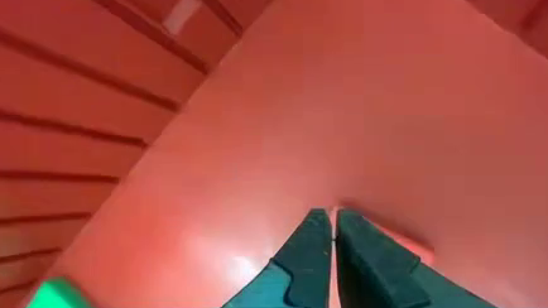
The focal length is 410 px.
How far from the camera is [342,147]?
0.246m

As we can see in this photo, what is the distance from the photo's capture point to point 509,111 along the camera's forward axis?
0.730ft

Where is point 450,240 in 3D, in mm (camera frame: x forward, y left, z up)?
(225, -99, -49)

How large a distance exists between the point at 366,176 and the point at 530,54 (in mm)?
114

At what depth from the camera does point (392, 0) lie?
0.803 ft

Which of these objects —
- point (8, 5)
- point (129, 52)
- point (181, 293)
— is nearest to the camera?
point (8, 5)

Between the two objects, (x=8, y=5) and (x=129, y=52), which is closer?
(x=8, y=5)

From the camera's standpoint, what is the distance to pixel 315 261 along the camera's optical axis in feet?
0.243

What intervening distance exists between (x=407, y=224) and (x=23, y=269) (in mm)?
240

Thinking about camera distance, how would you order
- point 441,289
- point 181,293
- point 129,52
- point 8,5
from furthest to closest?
point 181,293 > point 129,52 > point 8,5 > point 441,289

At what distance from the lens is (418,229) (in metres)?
0.230

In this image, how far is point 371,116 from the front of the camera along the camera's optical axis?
243 millimetres

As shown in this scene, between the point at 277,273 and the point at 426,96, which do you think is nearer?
the point at 277,273

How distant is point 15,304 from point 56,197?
0.108 m

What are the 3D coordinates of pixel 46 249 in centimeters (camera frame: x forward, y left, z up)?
(27.2, 14.6, -6.1)

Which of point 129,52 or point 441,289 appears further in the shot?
point 129,52

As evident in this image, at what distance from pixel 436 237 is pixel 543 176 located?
67 mm

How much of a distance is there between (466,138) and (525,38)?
6.3cm

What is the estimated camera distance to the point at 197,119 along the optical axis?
0.273 meters

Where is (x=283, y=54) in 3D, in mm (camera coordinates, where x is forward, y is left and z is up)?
(260, -6, 62)

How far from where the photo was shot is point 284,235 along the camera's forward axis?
251 mm

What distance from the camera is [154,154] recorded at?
279 millimetres

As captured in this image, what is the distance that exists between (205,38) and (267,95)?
50 mm
